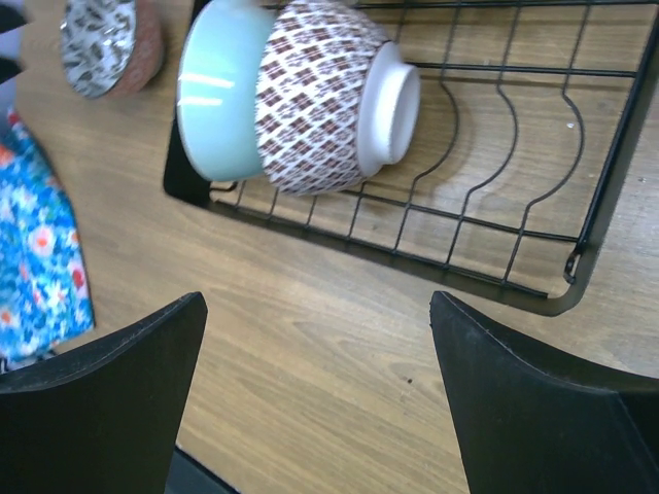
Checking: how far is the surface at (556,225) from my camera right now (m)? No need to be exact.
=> Maybe 0.25 m.
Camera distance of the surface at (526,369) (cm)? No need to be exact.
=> It's about 8 cm away.
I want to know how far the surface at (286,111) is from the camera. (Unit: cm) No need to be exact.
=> That's 20 cm.
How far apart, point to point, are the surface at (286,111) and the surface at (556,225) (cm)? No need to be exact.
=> ~17 cm
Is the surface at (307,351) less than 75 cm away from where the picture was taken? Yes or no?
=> yes
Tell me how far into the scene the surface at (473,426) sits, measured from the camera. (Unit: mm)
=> 105 mm.
